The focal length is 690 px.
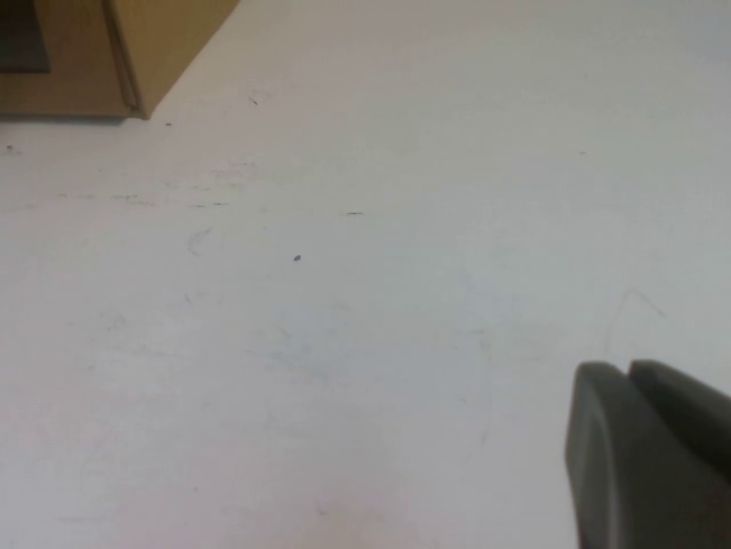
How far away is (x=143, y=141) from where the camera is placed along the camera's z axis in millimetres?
448

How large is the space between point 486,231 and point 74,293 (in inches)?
8.15

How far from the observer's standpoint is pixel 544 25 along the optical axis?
555 millimetres

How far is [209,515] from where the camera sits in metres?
0.243

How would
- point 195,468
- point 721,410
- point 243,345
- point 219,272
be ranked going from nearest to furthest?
point 721,410
point 195,468
point 243,345
point 219,272

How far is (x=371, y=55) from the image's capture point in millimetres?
530

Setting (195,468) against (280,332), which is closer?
(195,468)

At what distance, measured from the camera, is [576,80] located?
1.572ft

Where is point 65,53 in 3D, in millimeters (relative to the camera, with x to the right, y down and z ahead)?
(-181, -143, 434)

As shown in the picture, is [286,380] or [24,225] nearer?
[286,380]

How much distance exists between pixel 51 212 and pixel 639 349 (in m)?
0.314

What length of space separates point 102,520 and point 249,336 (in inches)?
3.80

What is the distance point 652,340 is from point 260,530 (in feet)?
0.584

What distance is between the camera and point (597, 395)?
99mm

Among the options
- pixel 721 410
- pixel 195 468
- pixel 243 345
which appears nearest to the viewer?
pixel 721 410

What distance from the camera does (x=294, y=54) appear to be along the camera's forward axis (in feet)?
1.769

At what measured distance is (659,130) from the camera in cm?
42.2

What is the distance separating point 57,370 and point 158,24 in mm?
268

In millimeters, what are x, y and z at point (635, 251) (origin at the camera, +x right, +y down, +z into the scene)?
(136, -15, 338)

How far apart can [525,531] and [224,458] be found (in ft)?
0.365

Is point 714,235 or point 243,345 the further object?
point 714,235

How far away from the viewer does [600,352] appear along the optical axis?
0.951 feet

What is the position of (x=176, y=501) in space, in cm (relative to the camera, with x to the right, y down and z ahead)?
(-6.4, 7.8, 24.8)
